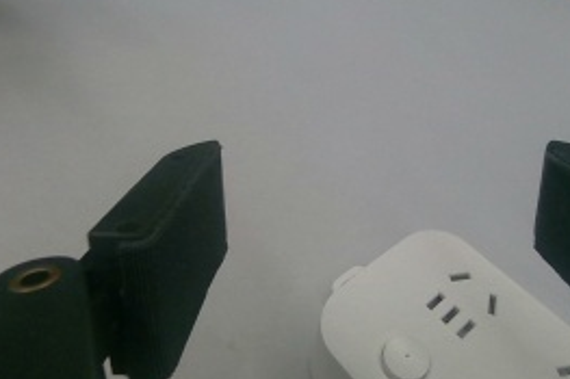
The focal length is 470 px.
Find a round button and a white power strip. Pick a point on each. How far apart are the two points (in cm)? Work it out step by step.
Round button: at (404, 354), depth ≈ 14.1 cm
White power strip: at (436, 332), depth ≈ 14.8 cm
Offset in the image plane ≈ 1.2 cm
Depth offset = 14.8 - 14.1 = 0.7 cm
Straight-line distance = √(offset in the image plane² + depth offset²) = √(1.2² + 0.7²) = 1.4 cm
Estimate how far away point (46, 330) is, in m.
0.052
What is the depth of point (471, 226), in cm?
22.3
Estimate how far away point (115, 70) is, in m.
0.288
